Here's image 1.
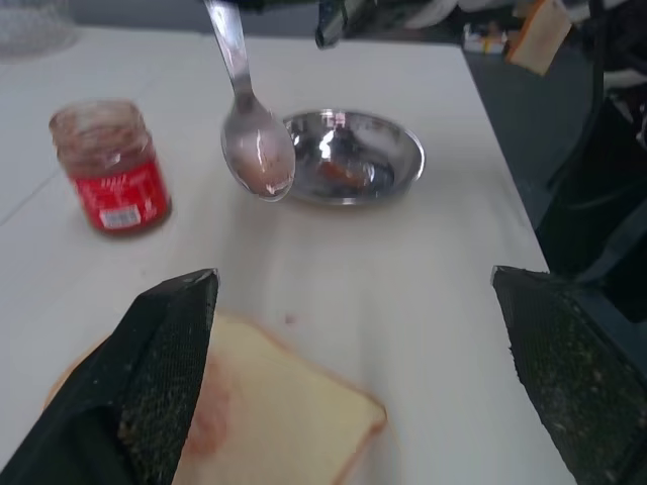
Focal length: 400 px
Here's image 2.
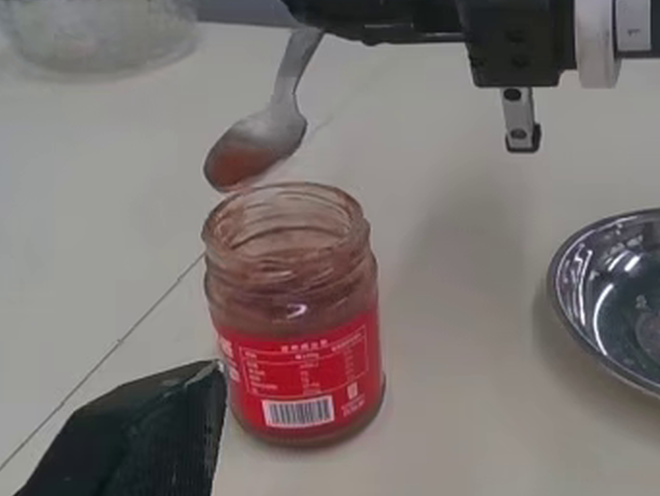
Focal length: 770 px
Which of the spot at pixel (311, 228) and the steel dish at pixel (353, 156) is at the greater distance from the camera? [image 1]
The steel dish at pixel (353, 156)

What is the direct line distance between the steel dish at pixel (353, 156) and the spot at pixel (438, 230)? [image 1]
11.1 cm

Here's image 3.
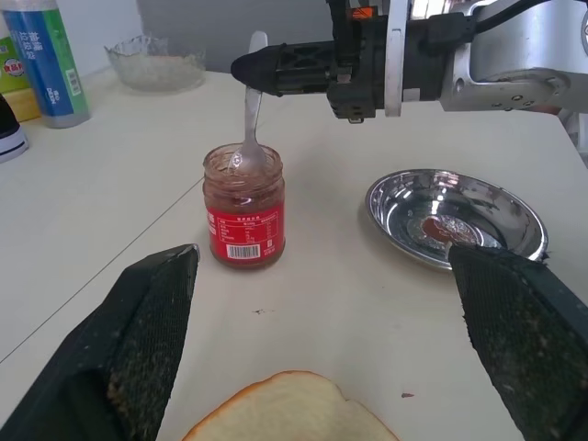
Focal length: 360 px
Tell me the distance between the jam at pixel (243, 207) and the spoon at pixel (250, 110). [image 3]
6.5 cm

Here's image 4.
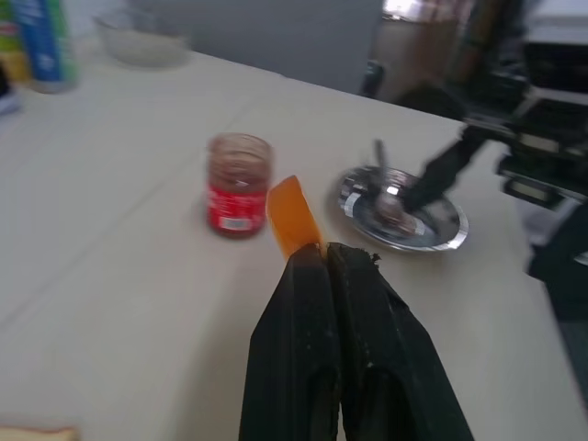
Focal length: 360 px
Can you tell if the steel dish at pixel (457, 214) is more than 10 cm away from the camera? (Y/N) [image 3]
Y

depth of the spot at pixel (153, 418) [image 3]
7.0 cm

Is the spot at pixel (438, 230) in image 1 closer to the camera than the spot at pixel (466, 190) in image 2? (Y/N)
Y

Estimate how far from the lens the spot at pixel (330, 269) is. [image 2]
24.4 cm

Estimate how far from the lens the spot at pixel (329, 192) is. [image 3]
36.3 cm

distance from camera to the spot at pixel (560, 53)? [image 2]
22.3 cm

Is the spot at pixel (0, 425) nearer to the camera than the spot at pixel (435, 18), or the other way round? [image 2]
The spot at pixel (435, 18)

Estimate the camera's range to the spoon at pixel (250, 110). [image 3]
24.2 cm

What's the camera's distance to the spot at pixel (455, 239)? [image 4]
36.1 cm

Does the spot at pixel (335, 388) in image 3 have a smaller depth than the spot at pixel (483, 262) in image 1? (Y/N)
Y

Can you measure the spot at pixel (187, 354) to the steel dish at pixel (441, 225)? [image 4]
28.2 cm

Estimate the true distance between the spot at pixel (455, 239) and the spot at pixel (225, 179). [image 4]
23.1 cm

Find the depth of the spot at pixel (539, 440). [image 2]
26.4 cm

